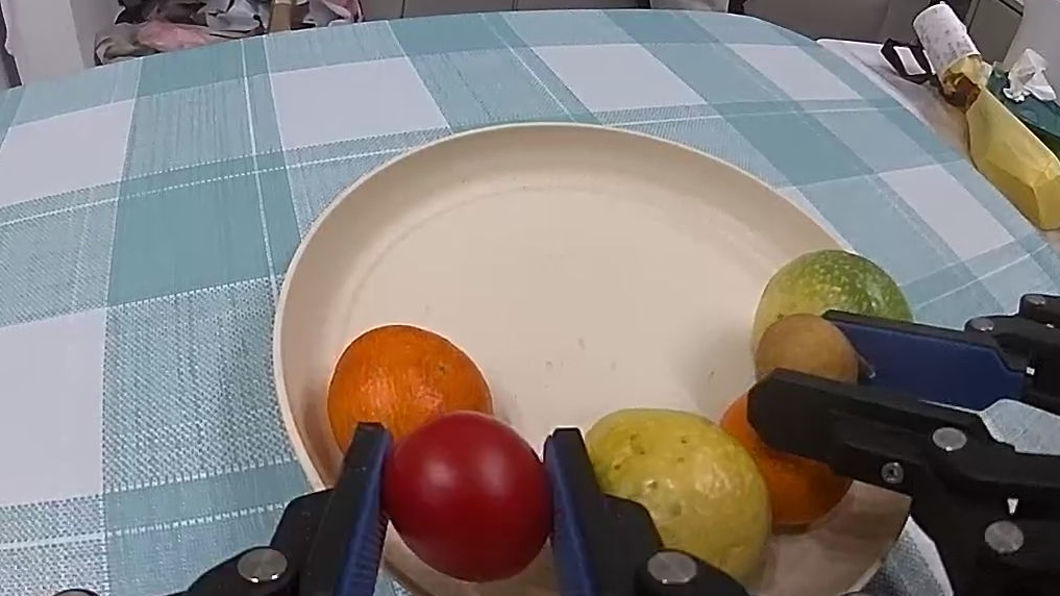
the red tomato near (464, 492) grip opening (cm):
2.6
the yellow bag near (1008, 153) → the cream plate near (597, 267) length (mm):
541
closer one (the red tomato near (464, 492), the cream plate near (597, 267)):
red tomato
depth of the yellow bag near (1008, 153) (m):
0.446
